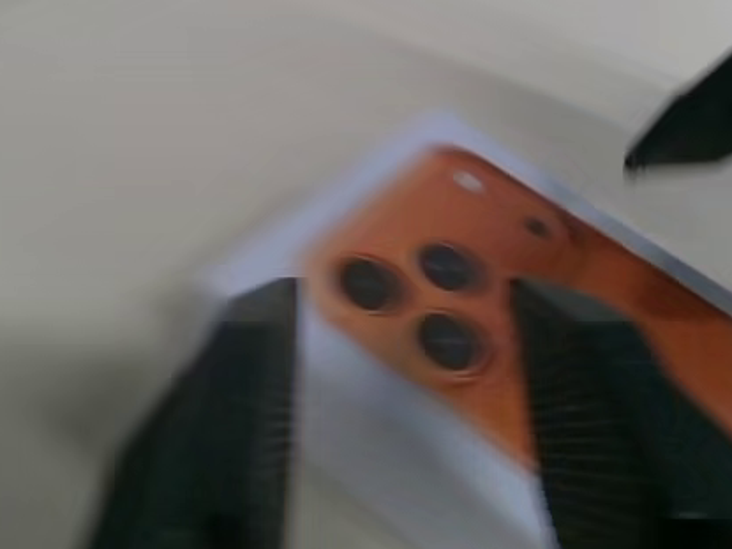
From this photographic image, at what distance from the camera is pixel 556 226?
0.19 m

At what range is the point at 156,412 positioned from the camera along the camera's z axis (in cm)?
7.6

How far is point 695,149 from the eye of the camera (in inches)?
6.90

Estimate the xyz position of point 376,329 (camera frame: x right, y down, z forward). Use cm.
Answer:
(0.2, 1.1, 14.8)

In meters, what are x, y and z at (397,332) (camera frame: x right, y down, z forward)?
(0.007, 0.012, 0.149)

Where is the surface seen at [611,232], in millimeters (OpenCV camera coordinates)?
(68, -12, 195)

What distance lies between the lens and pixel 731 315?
0.19 metres

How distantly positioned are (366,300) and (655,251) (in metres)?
0.09

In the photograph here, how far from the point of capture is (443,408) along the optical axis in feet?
0.46

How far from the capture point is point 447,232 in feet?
0.58

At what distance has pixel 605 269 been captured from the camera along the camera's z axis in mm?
187

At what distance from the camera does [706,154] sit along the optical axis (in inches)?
7.05

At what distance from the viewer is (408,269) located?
16.3 centimetres
